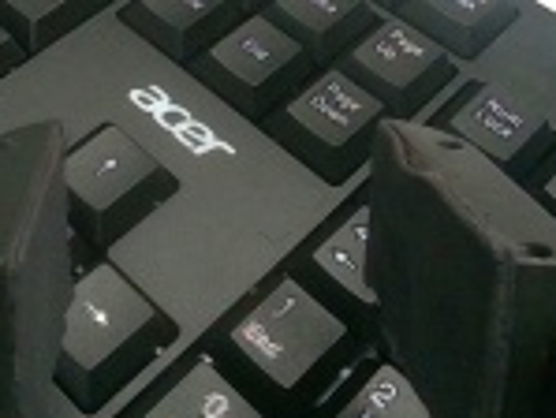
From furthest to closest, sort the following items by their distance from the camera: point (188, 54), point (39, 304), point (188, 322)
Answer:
point (188, 54) > point (188, 322) > point (39, 304)

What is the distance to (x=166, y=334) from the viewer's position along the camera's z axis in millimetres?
126

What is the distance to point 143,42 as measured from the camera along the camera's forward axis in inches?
6.16

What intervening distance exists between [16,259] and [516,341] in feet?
0.143

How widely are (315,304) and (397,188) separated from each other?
0.040m

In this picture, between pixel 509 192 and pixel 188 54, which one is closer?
pixel 509 192

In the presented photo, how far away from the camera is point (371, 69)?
0.504ft

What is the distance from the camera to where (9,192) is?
77mm

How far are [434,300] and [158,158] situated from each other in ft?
0.232

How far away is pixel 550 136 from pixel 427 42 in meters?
0.028

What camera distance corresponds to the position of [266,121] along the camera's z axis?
0.494 ft

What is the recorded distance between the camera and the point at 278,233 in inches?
5.44

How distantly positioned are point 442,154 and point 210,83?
0.234 feet

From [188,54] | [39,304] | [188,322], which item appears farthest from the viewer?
[188,54]

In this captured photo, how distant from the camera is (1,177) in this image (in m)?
0.080

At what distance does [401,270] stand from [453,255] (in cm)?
1.2

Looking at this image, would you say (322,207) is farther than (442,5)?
No

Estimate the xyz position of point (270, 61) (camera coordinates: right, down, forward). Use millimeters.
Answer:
(-2, -28, 152)

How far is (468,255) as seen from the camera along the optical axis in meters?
0.078

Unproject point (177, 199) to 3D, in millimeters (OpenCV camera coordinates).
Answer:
(-17, -2, 139)

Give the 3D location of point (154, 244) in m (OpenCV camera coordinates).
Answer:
(-0.021, 0.006, 0.134)

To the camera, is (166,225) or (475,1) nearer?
(166,225)

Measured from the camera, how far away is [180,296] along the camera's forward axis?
0.425 feet
